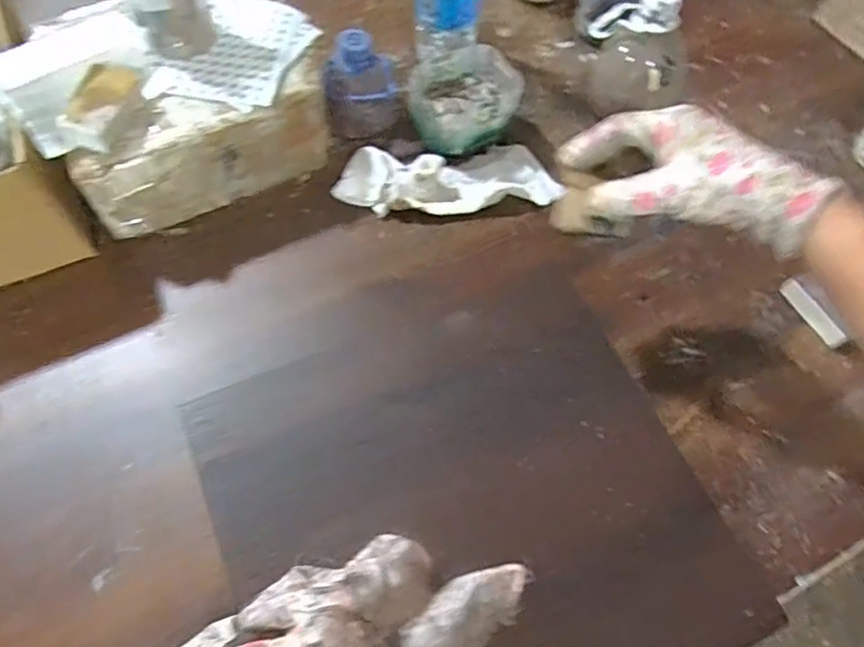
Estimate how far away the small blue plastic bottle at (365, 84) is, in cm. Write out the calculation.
Edges: (351, 28), (368, 139)
Actual size ≈ 11.4 cm
Size in pixels = √((368 − 351)² + (139 − 28)²) = 112 px
Focal length ≈ 600 px
Distance = focal length × actual size / size in pixels = 600 × 11.4 / 112 = 61.1 cm
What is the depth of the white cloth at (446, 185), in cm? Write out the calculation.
Edges: (330, 191), (562, 187)
Actual size ≈ 23.1 cm
Size in pixels = √((562 − 330)² + (191 − 187)²) = 232 px
Distance = focal length × actual size / size in pixels = 600 × 23.1 / 232 = 59.7 cm
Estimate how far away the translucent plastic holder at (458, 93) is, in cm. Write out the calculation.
Edges: (406, 90), (524, 90)
Actual size ≈ 12.2 cm
Size in pixels = 524 − 406 = 118 px
Distance = focal length × actual size / size in pixels = 600 × 12.2 / 118 = 62.0 cm
